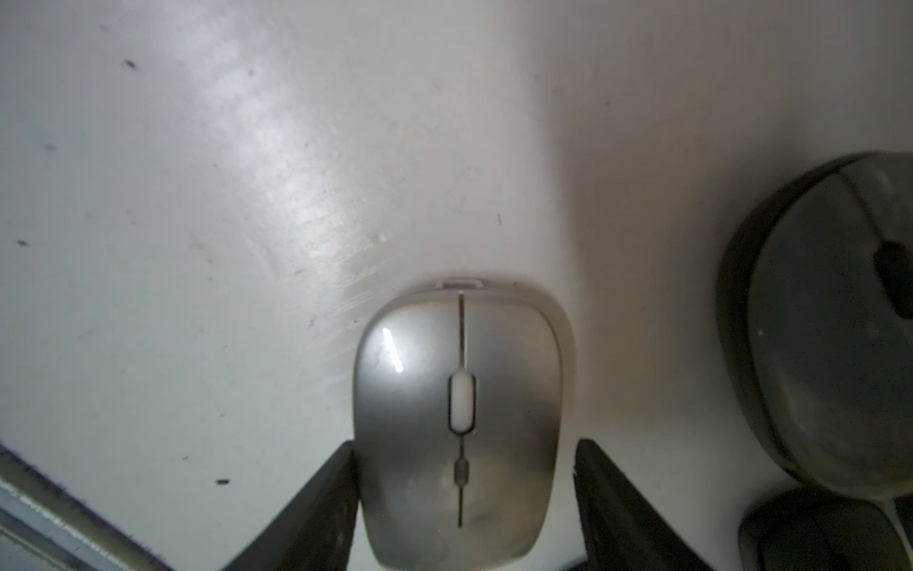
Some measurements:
In the gripper frame, the vertical correction needed to align with the black mouse at (816, 534) is 56mm down.
Relative to the gripper, the black mouse at (816, 534) is on the right.
In the plane normal to the approach direction, the tool must move to align with the silver mouse at (457, 395) by 2mm left and 29mm up.
The gripper's remaining advance to be level with the dark grey mouse at (830, 321) is 8mm.
